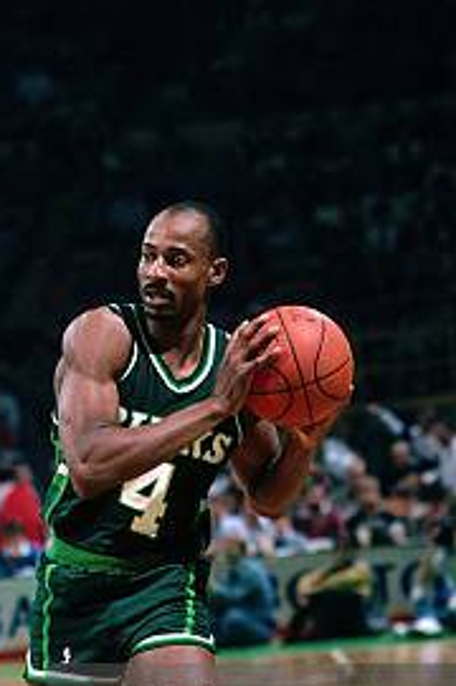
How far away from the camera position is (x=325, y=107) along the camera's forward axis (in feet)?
105

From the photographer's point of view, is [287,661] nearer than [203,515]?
No

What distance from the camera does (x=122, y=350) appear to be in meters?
5.14

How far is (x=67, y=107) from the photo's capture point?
32686 millimetres

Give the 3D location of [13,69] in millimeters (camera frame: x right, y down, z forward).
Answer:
(-3228, -4116, 34145)

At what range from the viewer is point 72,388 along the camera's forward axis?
16.6 feet

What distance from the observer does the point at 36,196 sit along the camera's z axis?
103 ft

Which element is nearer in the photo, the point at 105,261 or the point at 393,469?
the point at 393,469

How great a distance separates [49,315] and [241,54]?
5637mm

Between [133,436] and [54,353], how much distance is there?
23629 mm

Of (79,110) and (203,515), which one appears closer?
(203,515)

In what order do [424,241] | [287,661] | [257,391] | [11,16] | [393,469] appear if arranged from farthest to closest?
[11,16]
[424,241]
[393,469]
[287,661]
[257,391]

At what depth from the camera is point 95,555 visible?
17.1 feet

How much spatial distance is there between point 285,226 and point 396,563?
1108 cm

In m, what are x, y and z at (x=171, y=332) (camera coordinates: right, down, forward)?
(-0.13, -0.02, 5.22)

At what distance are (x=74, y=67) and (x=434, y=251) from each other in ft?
24.3

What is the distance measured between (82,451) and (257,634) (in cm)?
1368

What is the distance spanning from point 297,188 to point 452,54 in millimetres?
3535

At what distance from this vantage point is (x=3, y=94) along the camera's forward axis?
110ft

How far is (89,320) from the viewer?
5.15 m

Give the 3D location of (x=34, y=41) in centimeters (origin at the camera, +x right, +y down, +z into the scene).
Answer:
(-294, -456, 3440)

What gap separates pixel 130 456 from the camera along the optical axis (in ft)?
16.0

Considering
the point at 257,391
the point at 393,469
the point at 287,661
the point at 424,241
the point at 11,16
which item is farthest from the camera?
the point at 11,16
